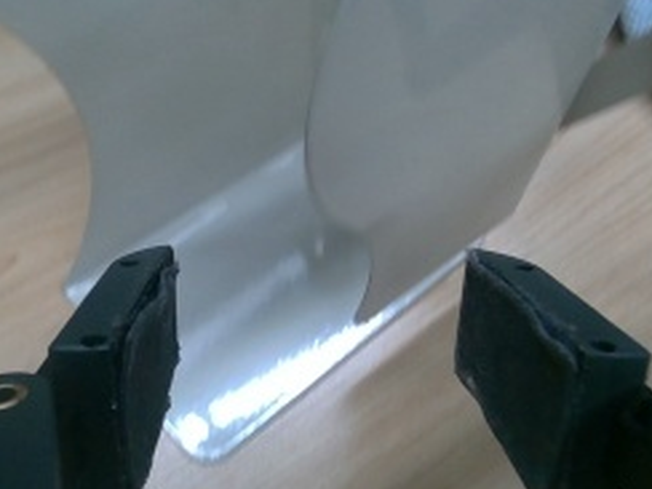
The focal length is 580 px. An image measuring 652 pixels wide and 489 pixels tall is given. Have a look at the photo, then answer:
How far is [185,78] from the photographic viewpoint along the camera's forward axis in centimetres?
18.5

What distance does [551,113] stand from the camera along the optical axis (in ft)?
0.56

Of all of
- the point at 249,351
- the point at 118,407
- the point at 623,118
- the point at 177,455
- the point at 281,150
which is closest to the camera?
the point at 118,407

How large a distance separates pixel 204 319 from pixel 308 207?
0.06 m

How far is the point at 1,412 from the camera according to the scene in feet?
0.20

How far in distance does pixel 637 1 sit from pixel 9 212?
0.968 ft

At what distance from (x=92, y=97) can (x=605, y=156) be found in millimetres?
207

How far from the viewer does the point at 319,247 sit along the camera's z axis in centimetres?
21.8

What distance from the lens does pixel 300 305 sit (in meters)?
0.20

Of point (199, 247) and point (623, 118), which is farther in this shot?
point (623, 118)

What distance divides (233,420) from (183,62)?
0.11 metres

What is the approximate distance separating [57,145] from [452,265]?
17.2 centimetres

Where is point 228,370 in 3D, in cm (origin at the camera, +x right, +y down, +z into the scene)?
(-3.2, 4.1, 18.5)

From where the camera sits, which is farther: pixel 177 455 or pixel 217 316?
pixel 217 316

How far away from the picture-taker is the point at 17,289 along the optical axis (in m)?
0.20

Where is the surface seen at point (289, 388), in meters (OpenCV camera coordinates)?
(-0.012, 0.046, 0.183)

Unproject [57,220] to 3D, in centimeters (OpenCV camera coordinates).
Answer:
(-10.5, -0.9, 21.7)

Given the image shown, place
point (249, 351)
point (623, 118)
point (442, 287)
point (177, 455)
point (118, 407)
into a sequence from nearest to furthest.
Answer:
point (118, 407), point (177, 455), point (249, 351), point (442, 287), point (623, 118)

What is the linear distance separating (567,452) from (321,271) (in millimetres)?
140

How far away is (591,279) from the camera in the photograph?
0.716ft

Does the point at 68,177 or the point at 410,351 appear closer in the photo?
the point at 410,351

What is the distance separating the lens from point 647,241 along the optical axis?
9.09 inches

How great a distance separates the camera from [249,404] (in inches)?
7.05
